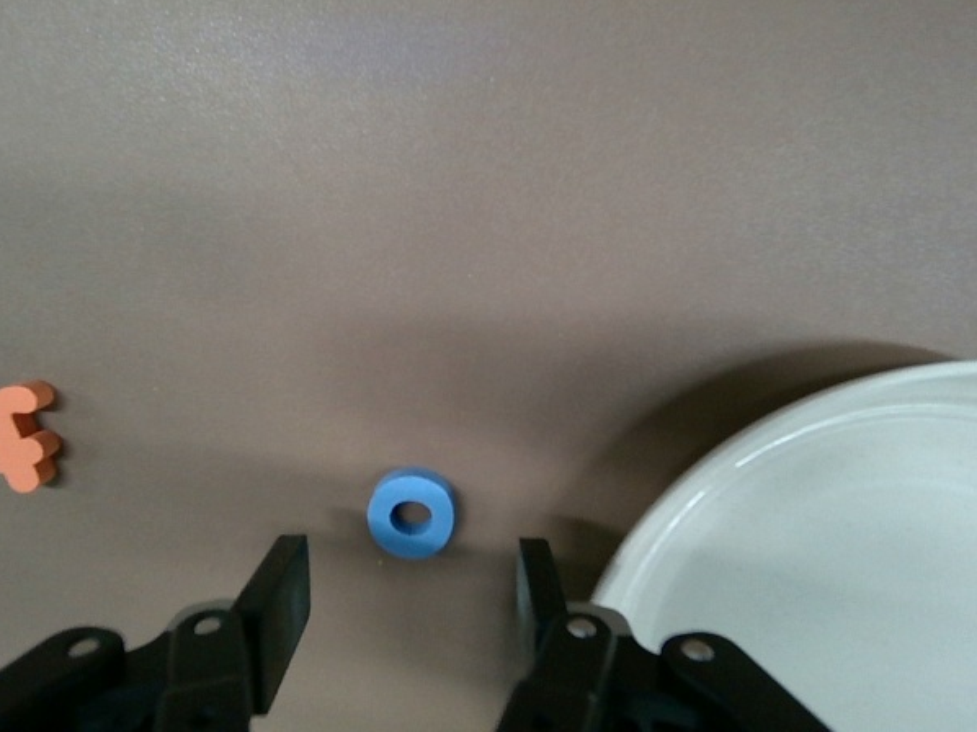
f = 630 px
1. How much do the fingers need to go left or right to get in line with the beige plate near (x=783, y=487)?
right 10.2 cm
2. Robot, how far forward along the approach axis is the beige plate near (x=783, y=487) from your fingertips?
1.3 cm
